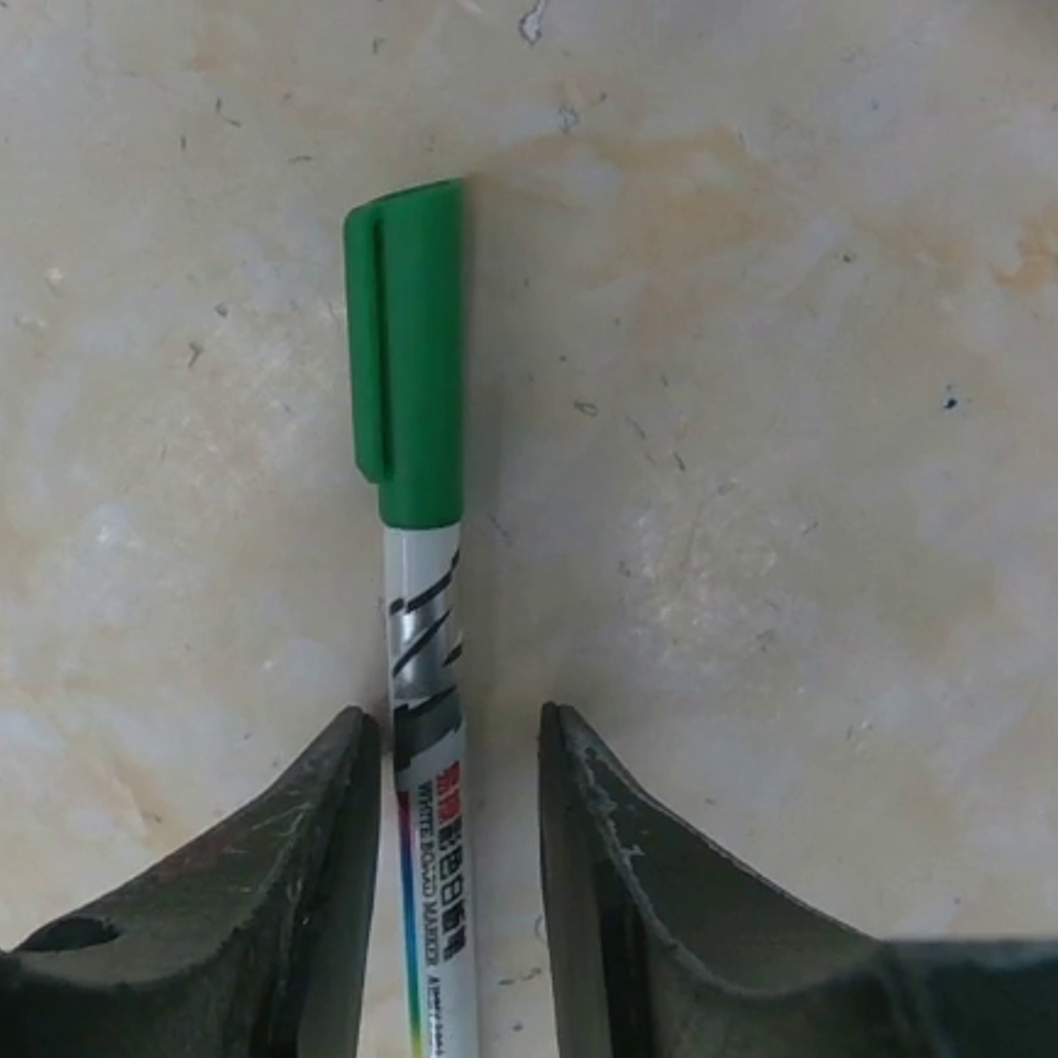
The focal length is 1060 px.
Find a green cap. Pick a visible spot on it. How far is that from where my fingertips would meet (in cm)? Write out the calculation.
Where the fingertips would meet: at (461, 730), depth ~ 14.9 cm
Green cap: at (406, 233), depth ~ 12.4 cm
Ahead = object depth - fingertip depth = 12.4 - 14.9 = -2.5 cm
Right of the fingertips ~ -0.6 cm
Down from the fingertips ~ -6.2 cm
Distance = sqrt(ahead**2 + right**2 + down**2) = sqrt((-2.5)**2 + (-0.6)**2 + (-6.2)**2) = 6.7 cm
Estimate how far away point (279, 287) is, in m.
0.135
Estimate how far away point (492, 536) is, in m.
0.144
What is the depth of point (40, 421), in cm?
14.0
